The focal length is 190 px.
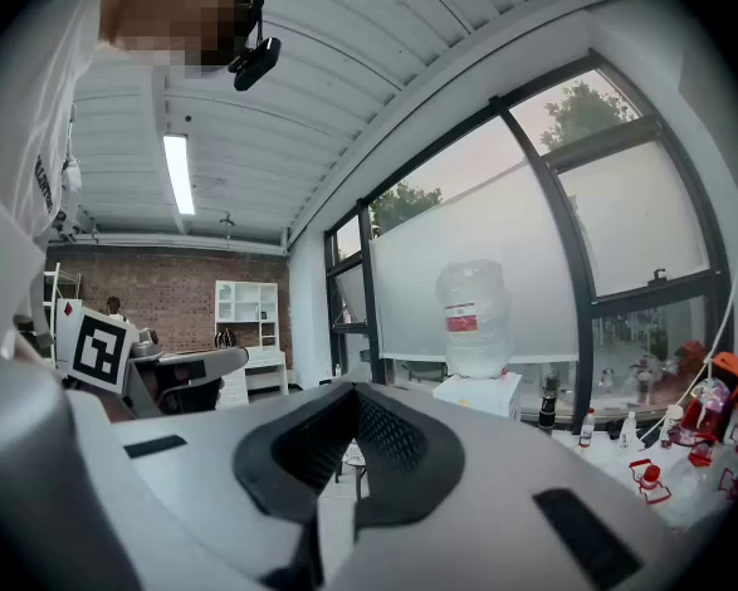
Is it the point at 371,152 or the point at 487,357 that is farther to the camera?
the point at 371,152

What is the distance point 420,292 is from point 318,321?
1.568m

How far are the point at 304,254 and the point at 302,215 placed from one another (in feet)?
2.002

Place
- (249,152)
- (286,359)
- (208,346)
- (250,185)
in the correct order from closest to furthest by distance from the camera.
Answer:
(249,152)
(250,185)
(208,346)
(286,359)

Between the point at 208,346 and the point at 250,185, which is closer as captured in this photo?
the point at 250,185

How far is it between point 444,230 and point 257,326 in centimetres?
312.7

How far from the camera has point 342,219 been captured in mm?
2563

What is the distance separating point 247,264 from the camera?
302.6 cm

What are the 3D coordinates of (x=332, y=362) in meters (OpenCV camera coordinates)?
(-0.516, 0.966, 2.596)

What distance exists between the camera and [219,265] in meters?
2.714

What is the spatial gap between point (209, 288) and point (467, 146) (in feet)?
12.686

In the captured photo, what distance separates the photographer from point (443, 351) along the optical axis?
1.408 metres

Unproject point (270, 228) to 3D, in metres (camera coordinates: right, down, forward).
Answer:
(-1.732, -1.197, 3.002)

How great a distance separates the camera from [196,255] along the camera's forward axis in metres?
2.472

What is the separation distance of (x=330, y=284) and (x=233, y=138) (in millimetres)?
2149

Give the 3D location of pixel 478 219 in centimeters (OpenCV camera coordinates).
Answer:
(76.6, -52.5, 117.4)

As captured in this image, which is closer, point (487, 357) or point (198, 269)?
point (487, 357)

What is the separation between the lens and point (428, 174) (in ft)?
4.944

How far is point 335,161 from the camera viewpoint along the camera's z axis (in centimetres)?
183.4

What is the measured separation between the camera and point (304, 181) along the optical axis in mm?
2086

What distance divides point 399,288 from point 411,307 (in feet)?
0.747

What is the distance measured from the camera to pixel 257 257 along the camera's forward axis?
3.169 metres

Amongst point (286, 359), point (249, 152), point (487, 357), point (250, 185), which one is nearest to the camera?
point (487, 357)
